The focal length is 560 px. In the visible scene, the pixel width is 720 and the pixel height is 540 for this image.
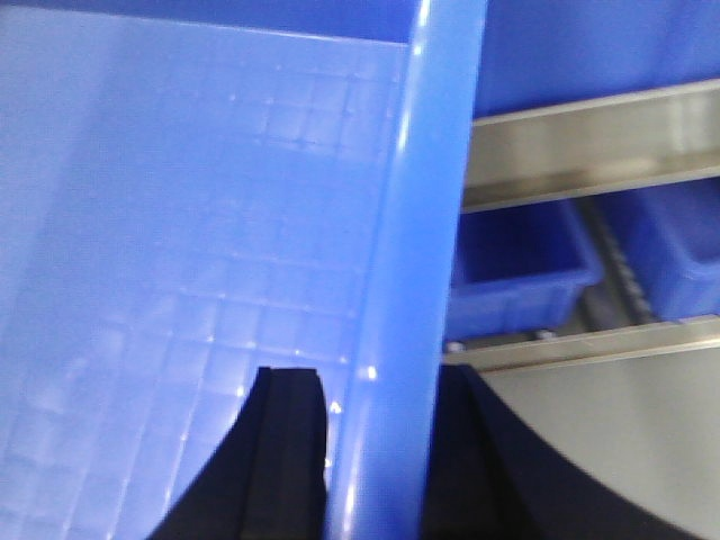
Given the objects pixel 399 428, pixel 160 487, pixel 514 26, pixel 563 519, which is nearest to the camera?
pixel 563 519

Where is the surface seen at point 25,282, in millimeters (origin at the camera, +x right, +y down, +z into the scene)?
(-170, 16, 286)

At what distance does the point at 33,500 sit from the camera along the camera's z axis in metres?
0.246

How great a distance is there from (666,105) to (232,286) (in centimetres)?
35.0

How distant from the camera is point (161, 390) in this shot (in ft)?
0.811

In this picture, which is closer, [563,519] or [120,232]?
[563,519]

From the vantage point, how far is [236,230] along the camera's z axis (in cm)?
26.7

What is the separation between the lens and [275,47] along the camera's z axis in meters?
0.315

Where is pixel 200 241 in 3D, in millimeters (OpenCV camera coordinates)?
(-76, -5, 267)

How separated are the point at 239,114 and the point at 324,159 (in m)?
0.053

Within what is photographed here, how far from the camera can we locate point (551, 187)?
475 mm

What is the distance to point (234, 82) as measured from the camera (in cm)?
30.5

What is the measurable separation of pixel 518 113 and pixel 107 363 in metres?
0.323

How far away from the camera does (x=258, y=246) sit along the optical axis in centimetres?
26.7

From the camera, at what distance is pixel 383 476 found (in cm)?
9.2

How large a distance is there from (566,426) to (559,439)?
0.083ft

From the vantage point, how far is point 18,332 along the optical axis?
0.926 feet

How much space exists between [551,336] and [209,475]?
1006mm

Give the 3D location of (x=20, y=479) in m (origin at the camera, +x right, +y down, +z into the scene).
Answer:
(-0.154, 0.104, 0.254)

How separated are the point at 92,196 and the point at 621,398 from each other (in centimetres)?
100.0

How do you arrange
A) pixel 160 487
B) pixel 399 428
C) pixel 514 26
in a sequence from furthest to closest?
pixel 514 26, pixel 160 487, pixel 399 428

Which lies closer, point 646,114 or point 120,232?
point 120,232

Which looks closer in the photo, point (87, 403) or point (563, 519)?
point (563, 519)
